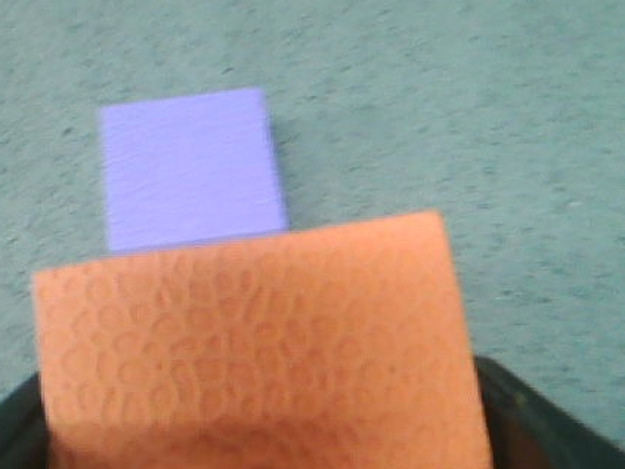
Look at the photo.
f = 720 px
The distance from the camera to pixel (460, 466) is 9.5 cm.
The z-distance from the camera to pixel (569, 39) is 35.3 cm.
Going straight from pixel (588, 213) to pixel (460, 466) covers 24.0 cm.
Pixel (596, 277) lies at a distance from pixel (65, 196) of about 22.3 cm.
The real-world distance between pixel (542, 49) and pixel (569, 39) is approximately 1.4 cm.
